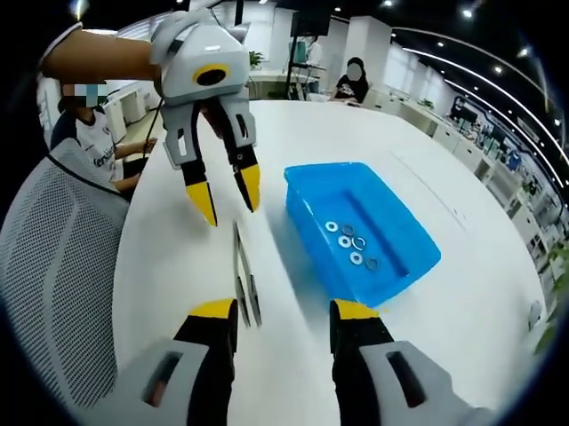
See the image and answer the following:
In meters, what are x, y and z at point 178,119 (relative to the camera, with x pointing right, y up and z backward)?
(-0.099, 0.090, -0.135)

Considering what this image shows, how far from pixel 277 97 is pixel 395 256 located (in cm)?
244.0

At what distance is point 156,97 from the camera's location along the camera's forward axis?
2732mm

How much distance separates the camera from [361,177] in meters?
0.242

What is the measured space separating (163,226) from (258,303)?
0.487 ft

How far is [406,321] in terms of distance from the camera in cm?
14.5

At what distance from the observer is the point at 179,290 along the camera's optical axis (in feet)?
0.489

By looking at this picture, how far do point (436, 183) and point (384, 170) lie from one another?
17.9 centimetres

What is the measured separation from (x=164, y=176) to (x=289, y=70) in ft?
6.080

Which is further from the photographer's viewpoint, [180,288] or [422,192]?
[422,192]

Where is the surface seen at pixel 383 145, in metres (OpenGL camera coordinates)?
(0.271, 0.202, -0.448)

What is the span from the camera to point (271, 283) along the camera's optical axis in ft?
0.554

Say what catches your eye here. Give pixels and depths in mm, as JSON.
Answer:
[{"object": "tweezers", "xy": [246, 267], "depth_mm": 177}, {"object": "container", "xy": [401, 235], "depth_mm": 191}]

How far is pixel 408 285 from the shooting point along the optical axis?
0.122 metres

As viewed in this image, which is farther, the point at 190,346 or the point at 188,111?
the point at 188,111

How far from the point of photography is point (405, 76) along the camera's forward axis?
307.2 centimetres

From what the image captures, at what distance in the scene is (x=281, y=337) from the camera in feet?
0.442

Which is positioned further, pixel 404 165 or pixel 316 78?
pixel 316 78
